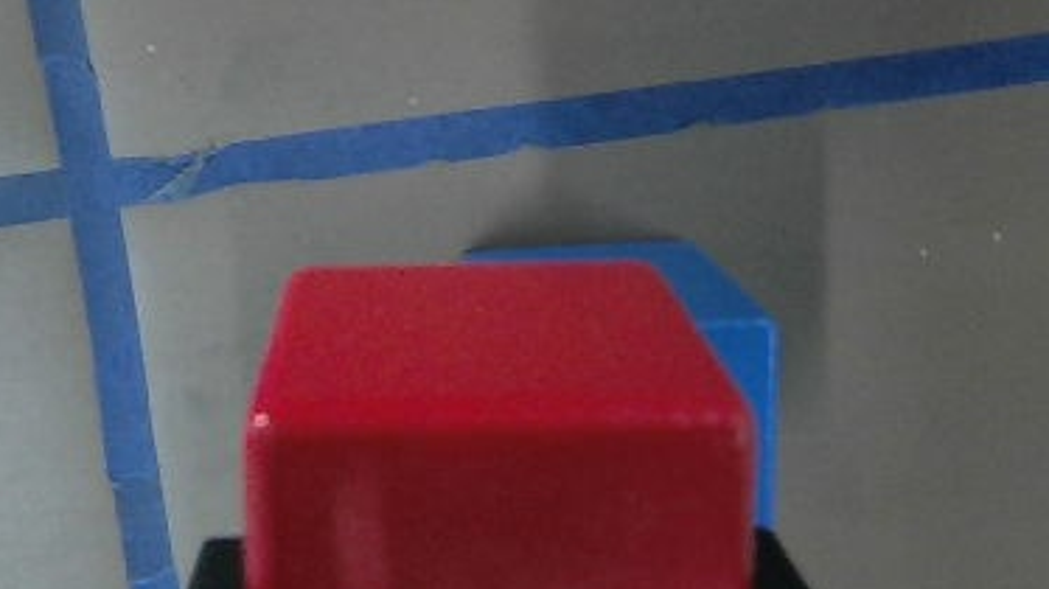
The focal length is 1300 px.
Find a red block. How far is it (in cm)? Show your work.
Position in the image: (503, 455)
Edges: (248, 534), (750, 534)
Span in the image = 750 - 248 = 502 px
Real span ~ 5.0 cm
Distance from the camera = focal length * real span / span in the image = 1300 * 5.0 / 502 = 12.9 cm
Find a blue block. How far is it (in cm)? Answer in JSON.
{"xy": [747, 340], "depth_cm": 21.8}
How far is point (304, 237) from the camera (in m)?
0.261
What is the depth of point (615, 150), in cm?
26.1
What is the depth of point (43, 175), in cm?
25.6
